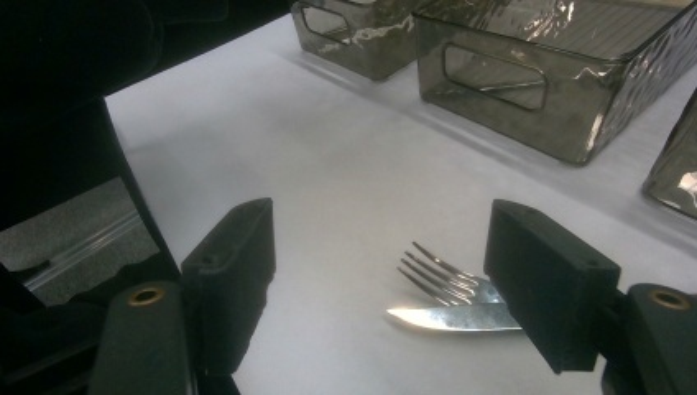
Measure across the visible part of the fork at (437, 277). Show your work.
True size: about 5.1 cm
Edge pixels: (401, 258), (483, 302)
Size in pixels = sqrt((483 - 401)^2 + (302 - 258)^2) = 93 px
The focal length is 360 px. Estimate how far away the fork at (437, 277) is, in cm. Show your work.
Depth = focal length * true size / size in pixels = 360 * 5.1 / 93 = 19.7 cm
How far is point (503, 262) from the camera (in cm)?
9.3
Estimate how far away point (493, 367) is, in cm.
16.8
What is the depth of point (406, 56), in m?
0.361
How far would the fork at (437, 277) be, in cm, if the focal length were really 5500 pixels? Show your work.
Depth = focal length * true size / size in pixels = 5500 * 5.1 / 93 = 301.6 cm
